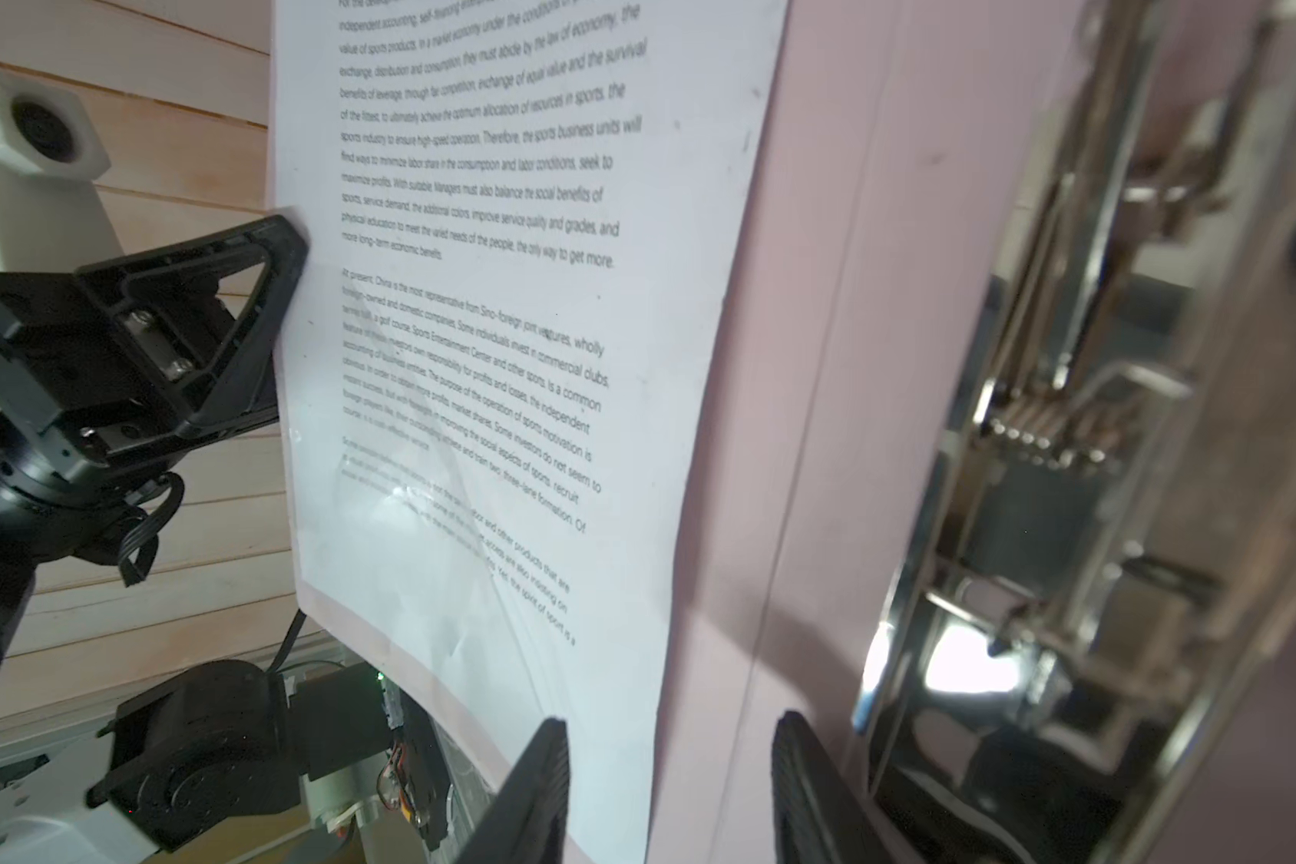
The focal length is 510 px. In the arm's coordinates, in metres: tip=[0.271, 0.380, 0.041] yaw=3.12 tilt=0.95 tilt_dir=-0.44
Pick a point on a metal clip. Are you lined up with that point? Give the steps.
Metal clip: pixel (1113, 446)
Where the gripper would land if lowered vertically: (742, 696)
Error right in the image ~ 0.056 m
Error up in the image ~ 0.055 m
Image right, in the arm's axes = (cos(yaw), sin(yaw)) = (cos(3.12), sin(3.12)) = (-1.000, 0.022)
Image up, in the arm's axes = (-sin(yaw), cos(yaw)) = (-0.022, -1.000)
Move = error right * image right + error up * image up = 0.056 * (-1.000, 0.022) + 0.055 * (-0.022, -1.000) = (-0.057, -0.054) m
New position = tip + move = (0.271, 0.380) + (-0.057, -0.054) = (0.214, 0.326) m
Length of the move = sqrt((-0.057)**2 + (-0.054)**2) = 0.079 m
Lined up (within 0.02 m)? 0.079 >= 0.02, so no
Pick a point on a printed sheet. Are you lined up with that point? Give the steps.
Printed sheet: pixel (475, 518)
Where the gripper would land if lowered vertically: (742, 696)
Error right in the image ~ -0.093 m
Error up in the image ~ 0.022 m
Image right, in the arm's axes = (cos(yaw), sin(yaw)) = (cos(3.12), sin(3.12)) = (-1.000, 0.022)
Image up, in the arm's axes = (-sin(yaw), cos(yaw)) = (-0.022, -1.000)
Move = error right * image right + error up * image up = -0.093 * (-1.000, 0.022) + 0.022 * (-0.022, -1.000) = (0.093, -0.024) m
New position = tip + move = (0.271, 0.380) + (0.093, -0.024) = (0.364, 0.356) m
Length of the move = sqrt(0.093**2 + (-0.024)**2) = 0.096 m
Lined up (within 0.02 m)? 0.096 >= 0.02, so no
